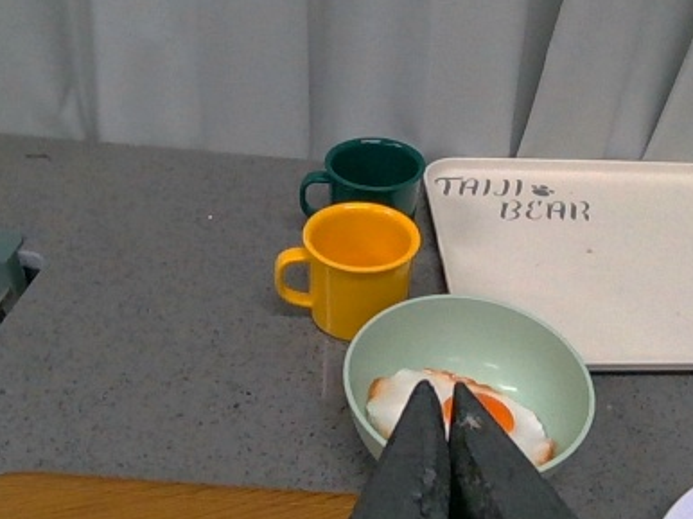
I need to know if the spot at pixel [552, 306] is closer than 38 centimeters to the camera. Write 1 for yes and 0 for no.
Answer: 0
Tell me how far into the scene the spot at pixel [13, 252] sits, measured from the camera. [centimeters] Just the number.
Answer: 55.9
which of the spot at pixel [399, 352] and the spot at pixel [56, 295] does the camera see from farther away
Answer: spot at pixel [56, 295]
